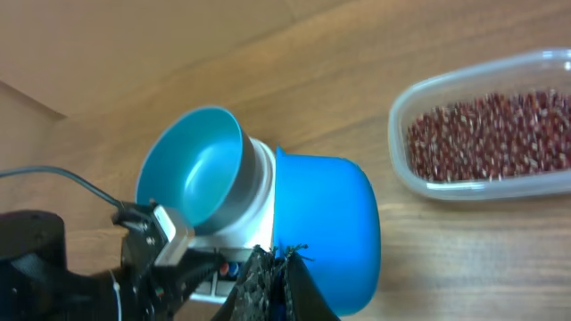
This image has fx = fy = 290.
Q: How far is the point at x=333, y=61 from where the picture was taken? (in cm) Number only.
A: 45
Q: Could you work out the distance between the small blue smooth plastic scoop at x=326, y=224 and the point at x=260, y=130? (in cm) Number only.
A: 36
Q: Say which is nearer to the lens: the small blue smooth plastic scoop at x=326, y=224 or the point at x=33, y=195.
A: small blue smooth plastic scoop at x=326, y=224
Q: From the camera, how far is the point at x=450, y=135? (in cm) Number only.
A: 27
Q: Order the point at x=260, y=130 and the point at x=56, y=61 by distance to the camera: which is closest?
A: point at x=260, y=130
Q: In this picture, how far from the camera is the point at x=246, y=96? (in cm) Number only.
A: 51
Q: Checking: how far is the point at x=503, y=118 from my camera right now? (in cm) Number only.
A: 25
